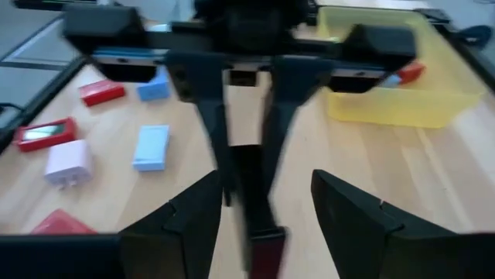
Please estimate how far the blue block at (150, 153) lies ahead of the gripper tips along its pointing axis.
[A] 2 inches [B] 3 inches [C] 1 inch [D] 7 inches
D
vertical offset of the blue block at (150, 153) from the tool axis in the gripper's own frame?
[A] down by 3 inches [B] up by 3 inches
A
